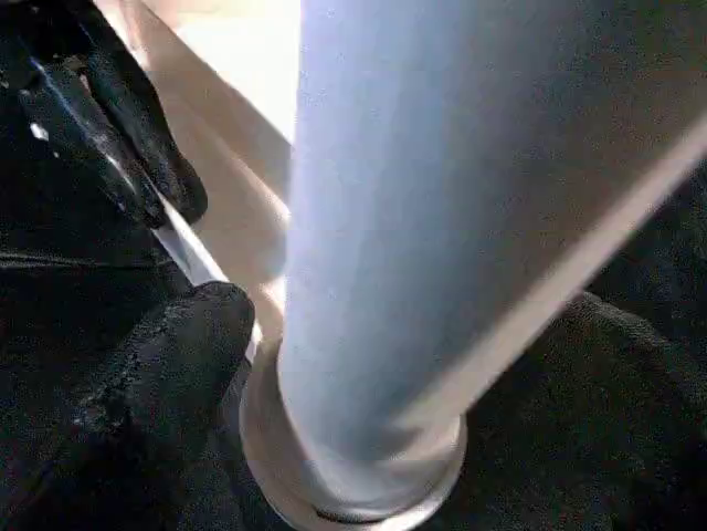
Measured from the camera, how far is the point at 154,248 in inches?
7.55

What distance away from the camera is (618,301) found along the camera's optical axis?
0.222 metres

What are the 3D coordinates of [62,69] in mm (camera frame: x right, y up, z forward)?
(-106, 73, 158)

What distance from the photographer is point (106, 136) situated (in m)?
0.161

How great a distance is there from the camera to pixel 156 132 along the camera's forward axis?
171 millimetres

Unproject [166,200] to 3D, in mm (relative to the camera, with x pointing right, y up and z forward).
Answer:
(-72, 26, 168)

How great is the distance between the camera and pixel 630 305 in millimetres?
221

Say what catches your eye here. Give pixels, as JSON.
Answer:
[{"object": "corner socket", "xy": [354, 487]}]

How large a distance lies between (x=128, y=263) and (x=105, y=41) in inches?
3.44

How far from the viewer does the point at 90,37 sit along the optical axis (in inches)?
6.48

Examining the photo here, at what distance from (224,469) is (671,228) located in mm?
274

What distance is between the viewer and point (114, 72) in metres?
0.165

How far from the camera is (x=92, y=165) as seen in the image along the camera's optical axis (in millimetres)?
166
